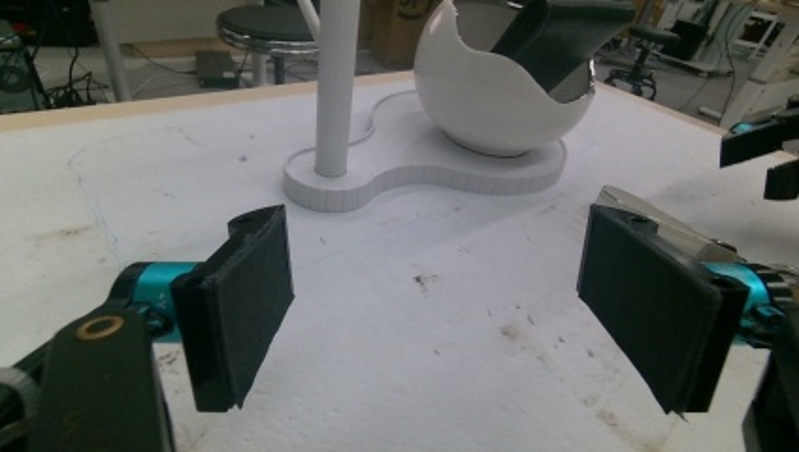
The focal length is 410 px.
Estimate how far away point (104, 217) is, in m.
0.216
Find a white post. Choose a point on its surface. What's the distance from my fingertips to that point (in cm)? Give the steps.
Where the fingertips would meet: pixel (434, 253), depth ≈ 11.4 cm
White post: pixel (336, 42), depth ≈ 21.1 cm
Ahead = object depth − fingertip depth = 21.1 − 11.4 = 9.7 cm
Right of the fingertips ≈ -4.3 cm
Down from the fingertips ≈ -10.3 cm
Distance = √(ahead² + right² + down²) = √(9.7² + (-4.3)² + (-10.3)²) = 14.8 cm
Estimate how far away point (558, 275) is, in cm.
23.3
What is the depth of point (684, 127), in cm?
49.1
